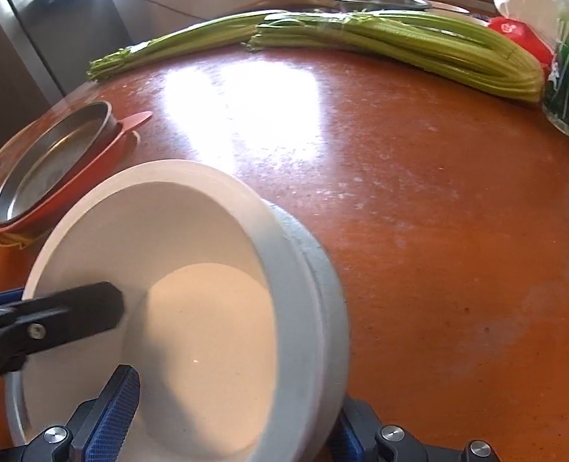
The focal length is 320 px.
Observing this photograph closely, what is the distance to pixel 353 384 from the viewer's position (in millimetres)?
120

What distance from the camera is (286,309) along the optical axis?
0.071 meters

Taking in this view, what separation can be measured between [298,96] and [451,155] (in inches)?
6.04

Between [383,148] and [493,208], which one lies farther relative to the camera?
[383,148]

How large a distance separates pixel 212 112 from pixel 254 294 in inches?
9.45

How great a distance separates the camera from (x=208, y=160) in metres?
0.238

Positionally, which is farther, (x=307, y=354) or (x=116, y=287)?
(x=116, y=287)

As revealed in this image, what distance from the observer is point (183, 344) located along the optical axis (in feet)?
0.377

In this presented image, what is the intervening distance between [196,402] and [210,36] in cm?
55.5

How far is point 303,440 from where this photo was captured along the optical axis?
0.190 feet

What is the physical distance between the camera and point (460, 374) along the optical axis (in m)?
0.115

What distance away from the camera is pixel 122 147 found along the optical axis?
0.649 feet

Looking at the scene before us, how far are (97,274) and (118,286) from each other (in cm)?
1.1

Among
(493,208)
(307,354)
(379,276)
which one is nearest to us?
(307,354)

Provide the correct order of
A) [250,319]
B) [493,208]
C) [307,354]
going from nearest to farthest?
[307,354], [250,319], [493,208]

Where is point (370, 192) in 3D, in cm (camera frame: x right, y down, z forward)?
(5.4, -2.5, 19.2)

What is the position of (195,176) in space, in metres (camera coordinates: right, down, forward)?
(-0.026, -0.017, 0.093)

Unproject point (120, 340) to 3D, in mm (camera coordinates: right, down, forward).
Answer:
(-69, 45, 117)

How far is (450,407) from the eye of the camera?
10.7cm

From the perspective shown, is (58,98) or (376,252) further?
(58,98)

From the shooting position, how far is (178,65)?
451 millimetres

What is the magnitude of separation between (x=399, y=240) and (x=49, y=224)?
8.43 inches

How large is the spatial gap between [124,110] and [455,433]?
457 mm
